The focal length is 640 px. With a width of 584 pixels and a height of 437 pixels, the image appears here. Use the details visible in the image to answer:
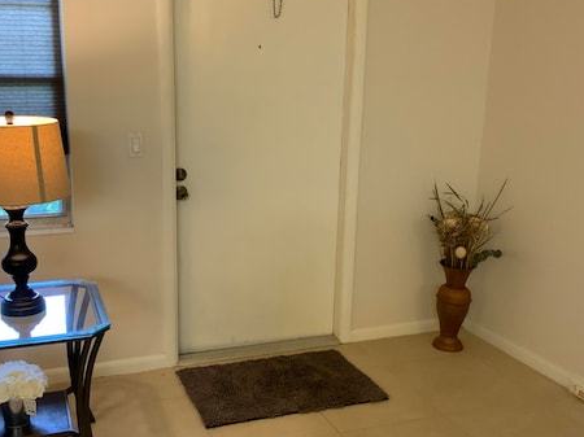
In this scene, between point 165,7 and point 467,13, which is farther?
point 467,13

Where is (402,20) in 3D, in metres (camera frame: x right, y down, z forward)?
(0.55, -0.99, 3.29)

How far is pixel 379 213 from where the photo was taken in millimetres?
3485

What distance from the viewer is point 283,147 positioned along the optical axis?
3259 millimetres

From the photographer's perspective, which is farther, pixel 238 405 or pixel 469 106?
pixel 469 106

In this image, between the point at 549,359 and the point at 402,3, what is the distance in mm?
1908

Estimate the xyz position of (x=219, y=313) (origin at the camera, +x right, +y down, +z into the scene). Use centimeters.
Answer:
(-37, 49, 331)

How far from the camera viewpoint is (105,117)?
279 cm

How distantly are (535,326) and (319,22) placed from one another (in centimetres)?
186

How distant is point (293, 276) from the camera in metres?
3.44

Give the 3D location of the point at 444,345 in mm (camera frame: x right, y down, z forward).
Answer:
(813, 682, 3504)

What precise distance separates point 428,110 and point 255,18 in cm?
105

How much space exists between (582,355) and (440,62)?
1.59 metres

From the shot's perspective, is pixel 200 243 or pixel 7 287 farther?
pixel 200 243

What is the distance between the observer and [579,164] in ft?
10.0

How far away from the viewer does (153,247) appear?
3.00 meters

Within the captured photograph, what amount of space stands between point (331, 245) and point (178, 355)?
1.00 meters

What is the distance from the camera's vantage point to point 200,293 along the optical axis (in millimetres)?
3245

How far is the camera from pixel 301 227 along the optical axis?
3.40 m

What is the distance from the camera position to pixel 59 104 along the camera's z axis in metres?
2.74

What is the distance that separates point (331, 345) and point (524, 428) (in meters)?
1.07
